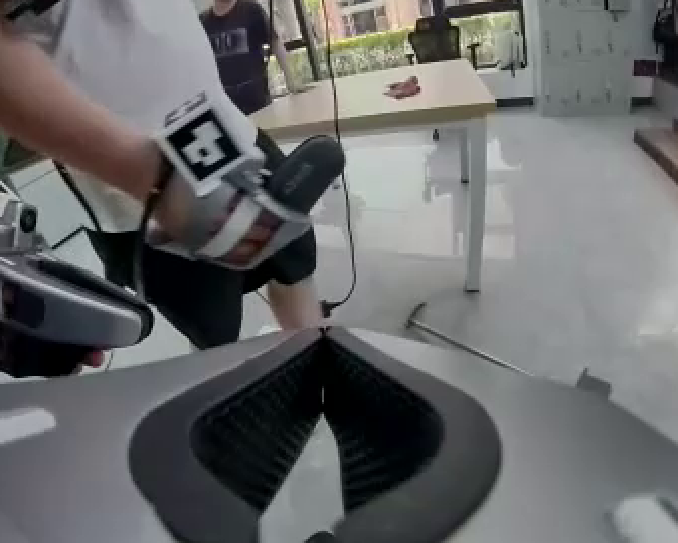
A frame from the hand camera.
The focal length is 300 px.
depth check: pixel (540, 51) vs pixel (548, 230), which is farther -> pixel (540, 51)
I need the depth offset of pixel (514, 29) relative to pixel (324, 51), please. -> -0.92 m
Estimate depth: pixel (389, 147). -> 2.42 m
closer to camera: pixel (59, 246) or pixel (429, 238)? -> pixel (429, 238)
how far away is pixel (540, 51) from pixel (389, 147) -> 1.63 m
